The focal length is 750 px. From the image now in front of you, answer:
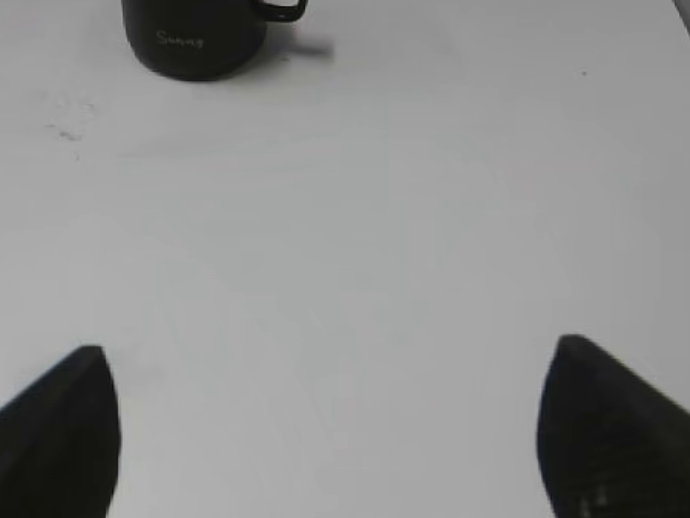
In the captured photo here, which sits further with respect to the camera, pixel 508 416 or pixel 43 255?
pixel 43 255

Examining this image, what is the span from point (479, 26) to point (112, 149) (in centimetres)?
26.1

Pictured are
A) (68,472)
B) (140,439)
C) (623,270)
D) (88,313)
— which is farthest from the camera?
(623,270)

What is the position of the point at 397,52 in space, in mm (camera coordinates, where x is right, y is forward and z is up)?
(35, 497, 137)

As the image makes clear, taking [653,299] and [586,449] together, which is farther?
[653,299]

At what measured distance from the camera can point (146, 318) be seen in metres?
0.36

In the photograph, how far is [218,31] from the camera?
44.5 cm

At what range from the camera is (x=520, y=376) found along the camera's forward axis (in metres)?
0.36

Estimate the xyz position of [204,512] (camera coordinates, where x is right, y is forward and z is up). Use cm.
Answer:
(-5.8, 31.2, -10.4)

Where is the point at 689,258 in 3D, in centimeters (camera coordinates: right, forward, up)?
(18.4, 40.5, 0.1)

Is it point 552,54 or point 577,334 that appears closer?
point 577,334

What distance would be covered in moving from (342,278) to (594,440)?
0.28 meters

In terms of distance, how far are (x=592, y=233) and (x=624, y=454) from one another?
33.5 centimetres

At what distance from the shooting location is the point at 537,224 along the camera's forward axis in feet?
1.36

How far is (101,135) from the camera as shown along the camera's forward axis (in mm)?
436

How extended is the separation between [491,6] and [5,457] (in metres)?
0.51

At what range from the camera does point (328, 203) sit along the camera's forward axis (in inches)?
16.32

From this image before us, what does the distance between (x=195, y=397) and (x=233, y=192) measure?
0.409ft

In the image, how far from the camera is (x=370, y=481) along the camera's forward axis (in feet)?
1.06

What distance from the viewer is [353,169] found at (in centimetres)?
43.1

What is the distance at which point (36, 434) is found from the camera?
0.09 metres

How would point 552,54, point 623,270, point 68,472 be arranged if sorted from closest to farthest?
point 68,472 < point 623,270 < point 552,54

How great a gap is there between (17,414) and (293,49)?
0.43m
